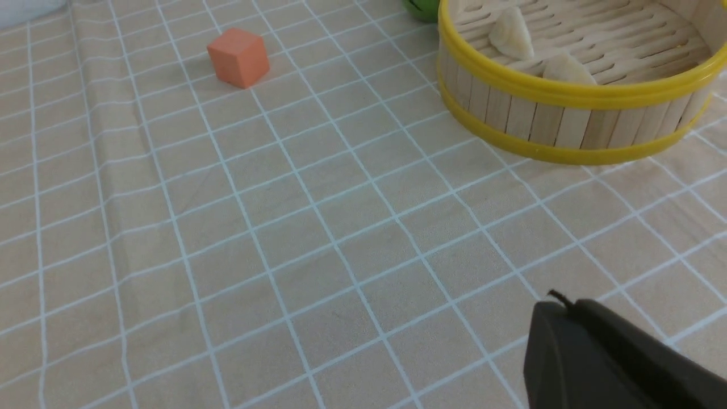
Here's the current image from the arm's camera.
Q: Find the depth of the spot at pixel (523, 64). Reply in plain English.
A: The camera is 0.42 metres from the spot at pixel (523, 64).
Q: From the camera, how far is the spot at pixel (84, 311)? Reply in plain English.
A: Looks like 0.33 metres.
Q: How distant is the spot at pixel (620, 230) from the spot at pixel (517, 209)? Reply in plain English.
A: Roughly 0.07 metres in a straight line.
